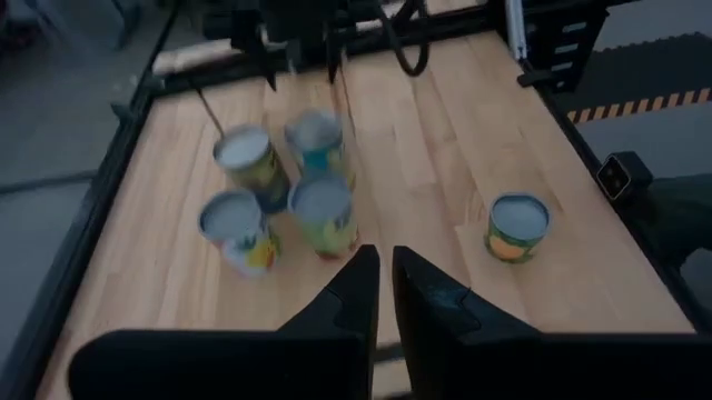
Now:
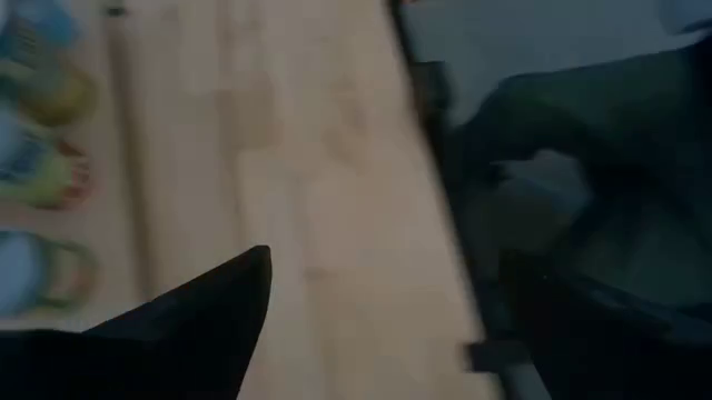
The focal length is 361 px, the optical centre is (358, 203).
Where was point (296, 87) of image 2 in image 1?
[486, 178]
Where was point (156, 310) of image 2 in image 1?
on the gripper
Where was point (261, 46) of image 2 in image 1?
[453, 151]
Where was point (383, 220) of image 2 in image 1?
[588, 280]
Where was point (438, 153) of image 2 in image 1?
[627, 225]
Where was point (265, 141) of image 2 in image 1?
[468, 217]
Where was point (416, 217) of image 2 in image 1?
[620, 278]
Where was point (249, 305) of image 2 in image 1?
on the gripper
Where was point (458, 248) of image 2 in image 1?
[674, 308]
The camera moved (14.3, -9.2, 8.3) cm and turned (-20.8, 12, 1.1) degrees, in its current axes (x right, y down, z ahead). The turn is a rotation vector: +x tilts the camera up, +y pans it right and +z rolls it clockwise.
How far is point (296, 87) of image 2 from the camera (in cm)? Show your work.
Match in image 1: (486, 178)
Lens distortion: small
With the camera's turn undone = (486, 178) rotated by (20.8, -12, -1.1) degrees = (411, 39)
Parallax in x = 411 − 296 = 115 px
Pixels from centre = 411 − 358 = 53 px
Depth = (focal length × move right − pixels from centre × move ahead) ÷ parallax = (361 × 14.3 − 53 × 8.3) ÷ 115 = (5162.3 − 439.9) ÷ 115 = 4722.4 ÷ 115 = 41.1 cm
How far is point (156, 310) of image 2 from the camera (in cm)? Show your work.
Match in image 1: it moves with the camera, so can't triangulate
Depth by eye ≈ 6.3 cm
